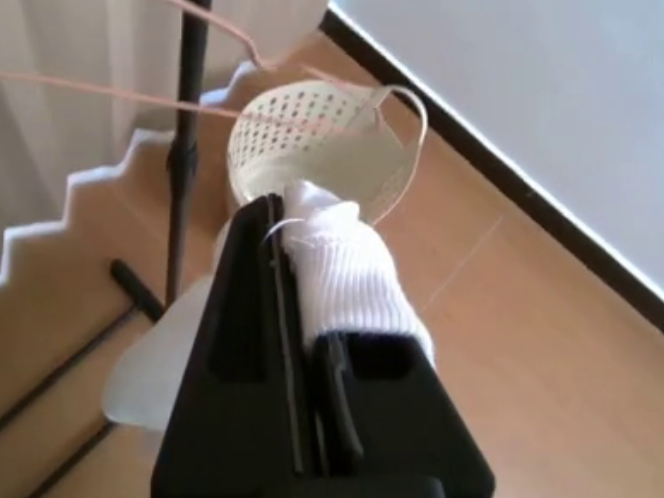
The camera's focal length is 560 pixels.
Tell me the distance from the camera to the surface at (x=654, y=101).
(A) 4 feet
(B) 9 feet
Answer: A
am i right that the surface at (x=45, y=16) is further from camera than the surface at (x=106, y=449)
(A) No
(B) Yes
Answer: A
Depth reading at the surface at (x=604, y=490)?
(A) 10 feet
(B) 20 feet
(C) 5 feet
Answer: C
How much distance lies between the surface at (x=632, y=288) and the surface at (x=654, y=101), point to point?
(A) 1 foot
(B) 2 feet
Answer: B
